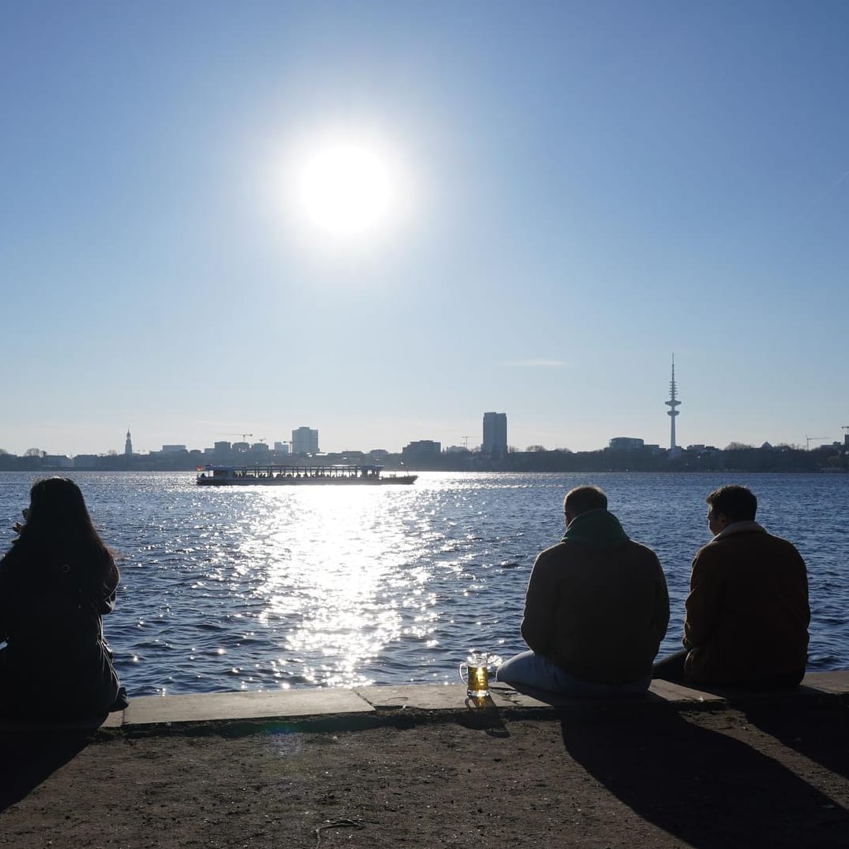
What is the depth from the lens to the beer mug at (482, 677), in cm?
605.5
